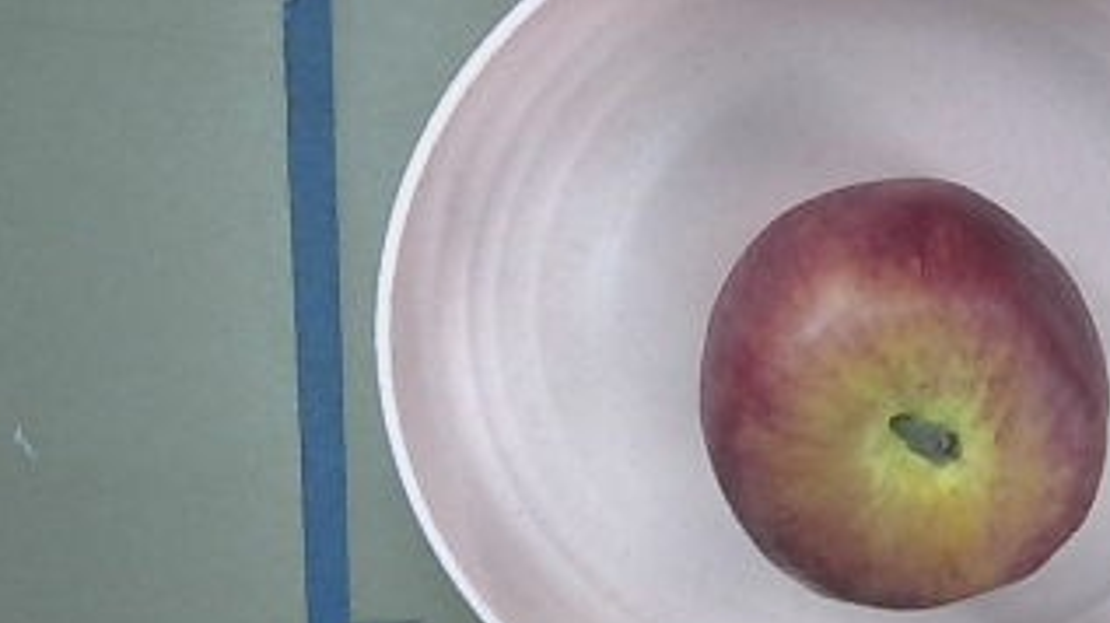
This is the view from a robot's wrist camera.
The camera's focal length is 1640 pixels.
Q1. If the plate at (814, 29) were tagged 'small' and the apple tagged 'large', would the tags be wrong?
A1. yes

Q2. Would a negative result for the width of the plate at (814, 29) minus the width of the apple indicate a calculation mistake?
A2. yes

